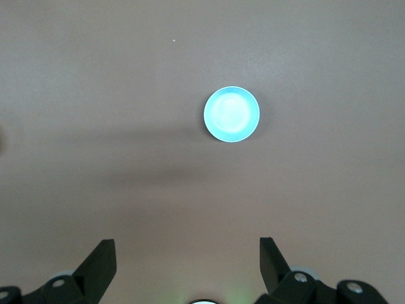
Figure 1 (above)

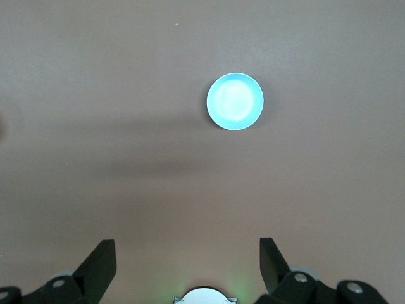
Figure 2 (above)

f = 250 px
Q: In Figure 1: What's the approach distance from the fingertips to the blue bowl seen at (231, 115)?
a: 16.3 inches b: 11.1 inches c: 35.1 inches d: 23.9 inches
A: a: 16.3 inches
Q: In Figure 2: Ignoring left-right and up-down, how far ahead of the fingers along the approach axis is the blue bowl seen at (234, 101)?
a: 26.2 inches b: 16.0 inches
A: b: 16.0 inches
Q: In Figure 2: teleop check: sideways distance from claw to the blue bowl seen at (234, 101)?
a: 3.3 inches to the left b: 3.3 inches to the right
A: b: 3.3 inches to the right
